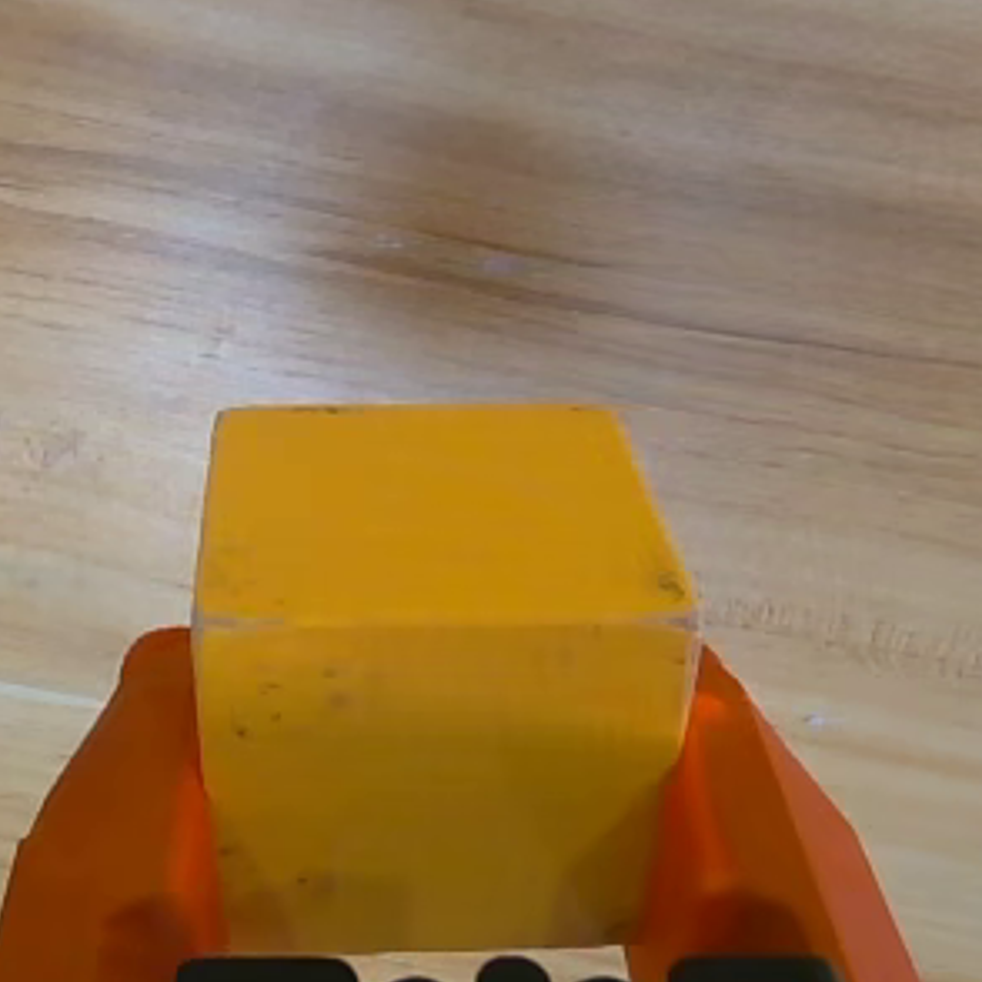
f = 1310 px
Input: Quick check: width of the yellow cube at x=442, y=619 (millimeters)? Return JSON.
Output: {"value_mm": 44}
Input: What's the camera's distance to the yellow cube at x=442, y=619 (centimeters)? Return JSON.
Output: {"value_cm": 10.9}
